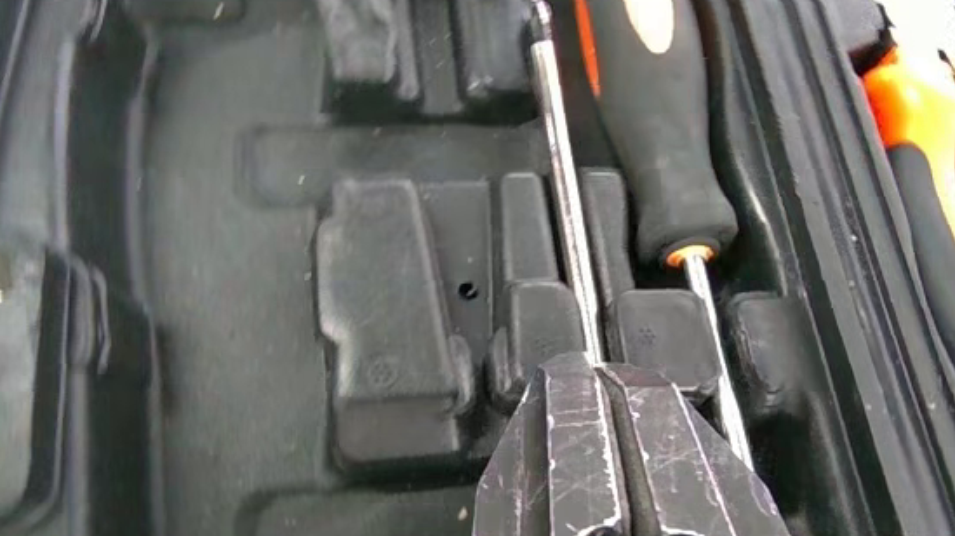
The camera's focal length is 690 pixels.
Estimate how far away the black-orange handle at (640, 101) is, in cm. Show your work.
Real size ≈ 2.2 cm
Edges: (599, 110), (706, 88)
Apparent size = √((706 − 599)² + (110 − 88)²) = 109 px
Distance from the camera = focal length × real size ÷ apparent size = 690 × 2.2 ÷ 109 = 13.9 cm
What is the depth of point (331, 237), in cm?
11.5
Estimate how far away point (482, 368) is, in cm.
11.8
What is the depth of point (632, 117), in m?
0.135
